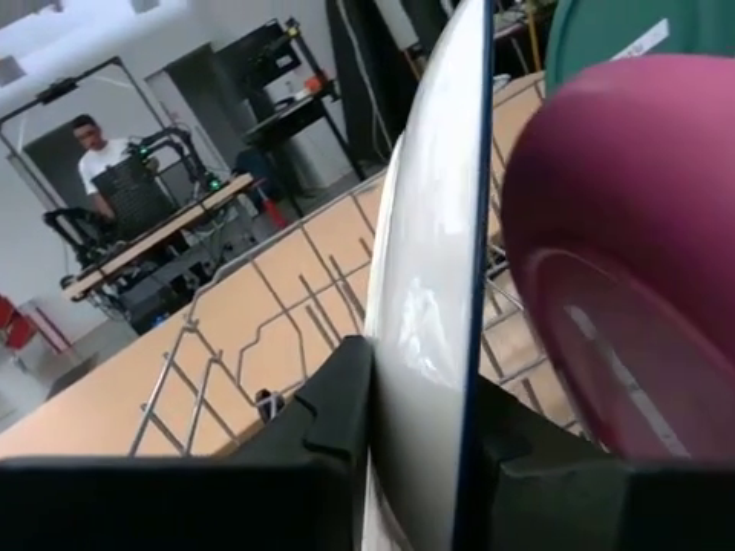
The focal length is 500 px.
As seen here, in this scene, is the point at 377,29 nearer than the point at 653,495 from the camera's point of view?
No

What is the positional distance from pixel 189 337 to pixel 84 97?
3686 mm

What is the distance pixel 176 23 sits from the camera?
4506mm

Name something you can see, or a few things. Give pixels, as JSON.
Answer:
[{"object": "magenta dish", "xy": [672, 262]}, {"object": "person stands", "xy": [89, 146]}]

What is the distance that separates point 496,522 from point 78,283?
3223 mm

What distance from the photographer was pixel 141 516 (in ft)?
0.12

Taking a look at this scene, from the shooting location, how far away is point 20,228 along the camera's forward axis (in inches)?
170.56

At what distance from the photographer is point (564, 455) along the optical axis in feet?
0.20

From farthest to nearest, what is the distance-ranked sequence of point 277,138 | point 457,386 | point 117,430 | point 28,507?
point 277,138
point 117,430
point 457,386
point 28,507

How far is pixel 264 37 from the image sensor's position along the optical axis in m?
3.12

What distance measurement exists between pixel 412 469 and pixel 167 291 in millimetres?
3282

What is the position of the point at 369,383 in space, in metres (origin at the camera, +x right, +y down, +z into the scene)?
(0.000, 0.018, 0.085)

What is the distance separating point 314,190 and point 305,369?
4.03 meters

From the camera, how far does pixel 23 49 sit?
160.73 inches

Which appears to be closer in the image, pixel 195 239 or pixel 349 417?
pixel 349 417

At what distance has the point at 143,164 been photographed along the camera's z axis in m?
3.08

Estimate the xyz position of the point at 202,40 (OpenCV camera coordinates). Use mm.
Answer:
(-1562, -2223, 4601)

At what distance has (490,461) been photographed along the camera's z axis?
6.2 centimetres
